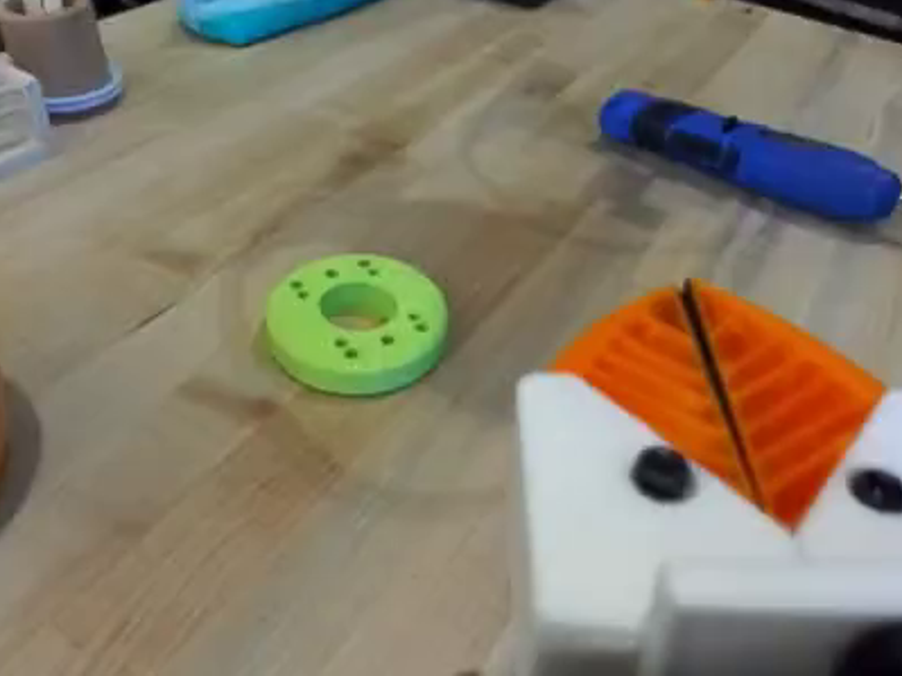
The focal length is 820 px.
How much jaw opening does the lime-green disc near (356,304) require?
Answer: It measures about 3.3 in.
